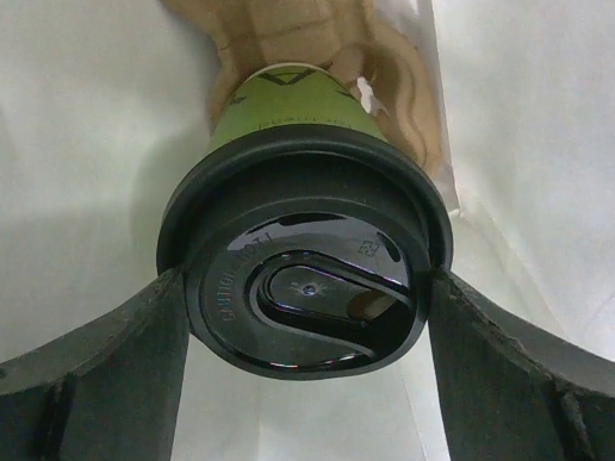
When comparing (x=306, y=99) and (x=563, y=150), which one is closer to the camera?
(x=306, y=99)

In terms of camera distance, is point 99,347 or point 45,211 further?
point 45,211

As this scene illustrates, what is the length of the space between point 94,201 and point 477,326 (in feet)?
0.699

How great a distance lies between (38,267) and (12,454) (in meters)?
0.222

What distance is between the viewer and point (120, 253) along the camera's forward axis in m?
0.275

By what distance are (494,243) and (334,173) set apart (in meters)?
0.174

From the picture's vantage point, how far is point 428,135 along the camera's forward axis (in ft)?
0.734

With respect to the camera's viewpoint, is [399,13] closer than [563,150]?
Yes

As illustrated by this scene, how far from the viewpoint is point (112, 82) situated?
0.239 metres

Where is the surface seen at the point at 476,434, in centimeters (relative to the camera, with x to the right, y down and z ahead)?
(3.3, 4.0, 10.0)

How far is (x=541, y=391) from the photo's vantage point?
71mm

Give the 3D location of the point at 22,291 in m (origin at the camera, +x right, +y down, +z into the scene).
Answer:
(-0.142, 0.030, 0.257)

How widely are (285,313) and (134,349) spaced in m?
0.059

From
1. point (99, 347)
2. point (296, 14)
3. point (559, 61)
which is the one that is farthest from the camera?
point (559, 61)

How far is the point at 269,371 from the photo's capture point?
156mm

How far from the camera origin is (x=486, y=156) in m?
0.255

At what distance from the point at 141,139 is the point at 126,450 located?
19.1cm

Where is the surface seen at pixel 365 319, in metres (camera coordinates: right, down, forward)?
(0.017, 0.026, 0.151)

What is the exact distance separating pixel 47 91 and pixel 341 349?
17.5cm

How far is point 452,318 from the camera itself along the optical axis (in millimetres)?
116

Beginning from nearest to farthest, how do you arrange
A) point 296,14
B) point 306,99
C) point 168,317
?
1. point 168,317
2. point 306,99
3. point 296,14

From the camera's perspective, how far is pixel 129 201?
0.872 feet

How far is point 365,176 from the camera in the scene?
0.442 ft
